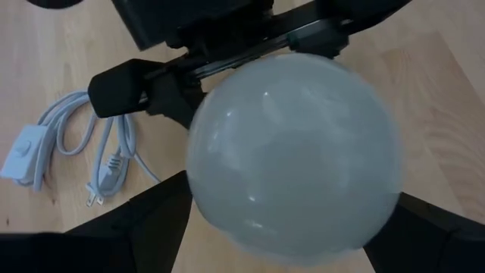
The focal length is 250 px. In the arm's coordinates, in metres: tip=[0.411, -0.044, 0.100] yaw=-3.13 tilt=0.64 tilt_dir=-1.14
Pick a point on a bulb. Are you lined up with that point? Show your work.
Bulb: at (293, 159)
Going straight down, the gripper lands at: (267, 181)
Gap right in the image ≈ 0.016 m
Gap up in the image ≈ 0.003 m
Image right, in the arm's axes = (cos(yaw), sin(yaw)) = (cos(-3.13), sin(-3.13)) = (-1.000, -0.012)
Image up, in the arm's axes = (-sin(yaw), cos(yaw)) = (0.012, -1.000)
Move = gap right · image right + gap up · image up = 0.016 · (-1.000, -0.012) + 0.003 · (0.012, -1.000) = (-0.016, -0.003) m
Target = tip + move = (0.411, -0.044) + (-0.016, -0.003) = (0.395, -0.047) m
Length of the move = √((-0.016)² + (-0.003)²) = 0.016 m
Lined up (within 0.02 m)? 0.016 < 0.02, so yes
